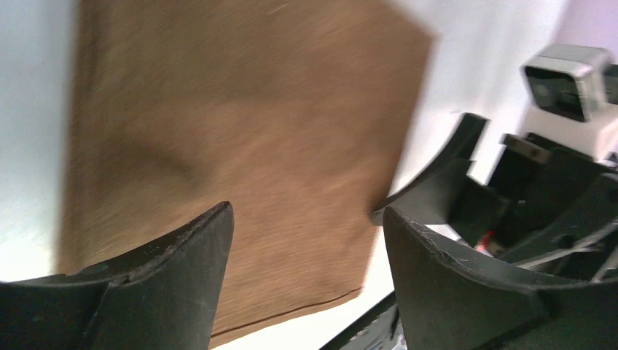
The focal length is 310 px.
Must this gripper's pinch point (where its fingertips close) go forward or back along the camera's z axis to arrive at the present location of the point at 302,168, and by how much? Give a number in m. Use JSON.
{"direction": "forward", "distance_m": 0.061}

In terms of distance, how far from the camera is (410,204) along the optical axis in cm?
26.0

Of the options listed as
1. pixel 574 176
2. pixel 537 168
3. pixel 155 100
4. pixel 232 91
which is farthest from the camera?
pixel 537 168

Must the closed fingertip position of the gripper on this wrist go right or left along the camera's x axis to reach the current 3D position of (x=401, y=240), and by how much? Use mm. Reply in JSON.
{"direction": "right", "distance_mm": 37}

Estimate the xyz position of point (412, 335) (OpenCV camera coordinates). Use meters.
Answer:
(0.036, 0.056, 0.110)

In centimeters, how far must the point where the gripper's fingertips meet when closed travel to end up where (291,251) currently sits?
9.1

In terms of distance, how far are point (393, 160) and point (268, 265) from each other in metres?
0.144

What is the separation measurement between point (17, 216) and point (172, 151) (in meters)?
0.059

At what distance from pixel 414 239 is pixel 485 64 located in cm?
36.7

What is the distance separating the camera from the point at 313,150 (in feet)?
0.694

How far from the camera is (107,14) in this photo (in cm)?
10.9

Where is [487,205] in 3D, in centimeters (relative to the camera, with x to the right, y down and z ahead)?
(14.0, 2.3, 24.7)

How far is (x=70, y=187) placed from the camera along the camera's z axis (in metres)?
0.120

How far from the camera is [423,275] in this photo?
98mm

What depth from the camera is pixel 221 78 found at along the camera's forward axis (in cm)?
14.8

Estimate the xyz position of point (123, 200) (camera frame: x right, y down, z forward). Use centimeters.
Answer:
(-8.2, 1.0, 13.6)

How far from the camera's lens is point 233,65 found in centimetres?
15.0

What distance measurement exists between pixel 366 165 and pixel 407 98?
7.1 centimetres

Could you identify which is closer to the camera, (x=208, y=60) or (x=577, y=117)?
(x=208, y=60)

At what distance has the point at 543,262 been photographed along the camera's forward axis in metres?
0.170

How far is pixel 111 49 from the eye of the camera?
0.114 m

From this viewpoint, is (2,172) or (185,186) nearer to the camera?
(2,172)

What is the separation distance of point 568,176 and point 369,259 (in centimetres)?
19.0

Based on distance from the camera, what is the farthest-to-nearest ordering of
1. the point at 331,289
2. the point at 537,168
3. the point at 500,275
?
the point at 331,289 → the point at 537,168 → the point at 500,275

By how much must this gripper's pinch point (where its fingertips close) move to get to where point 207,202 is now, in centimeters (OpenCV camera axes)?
(-5.4, -0.4, 1.8)

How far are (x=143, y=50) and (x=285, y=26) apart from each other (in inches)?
2.82

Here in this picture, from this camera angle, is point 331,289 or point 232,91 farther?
point 331,289
